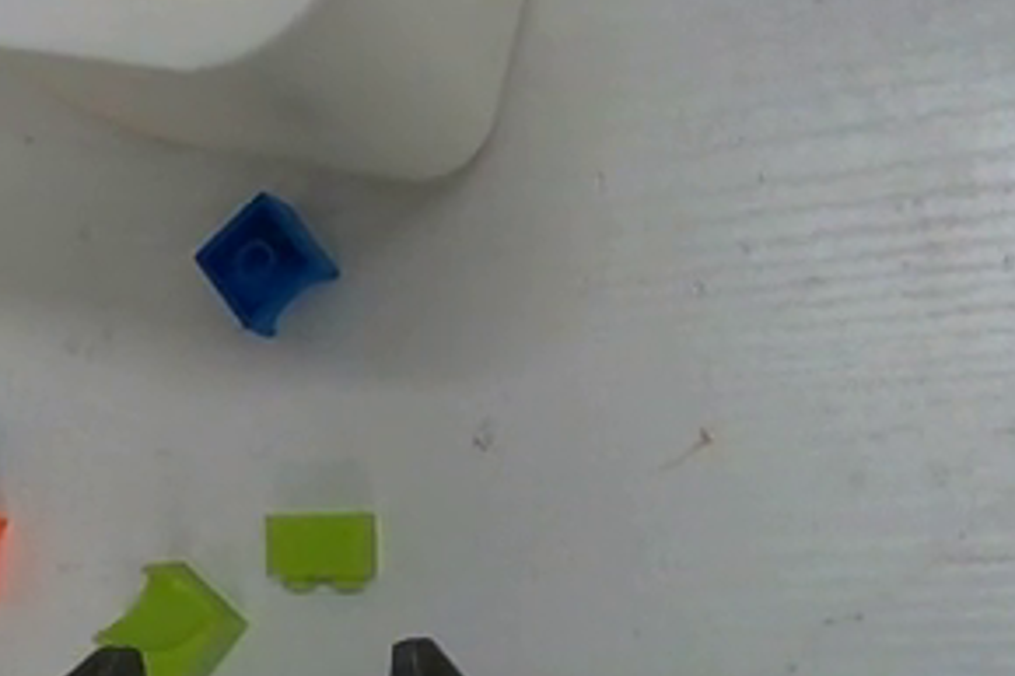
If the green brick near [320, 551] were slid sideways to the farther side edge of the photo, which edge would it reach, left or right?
right

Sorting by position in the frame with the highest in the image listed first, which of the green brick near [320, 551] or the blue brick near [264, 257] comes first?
the blue brick

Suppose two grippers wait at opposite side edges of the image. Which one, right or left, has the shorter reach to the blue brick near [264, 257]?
left

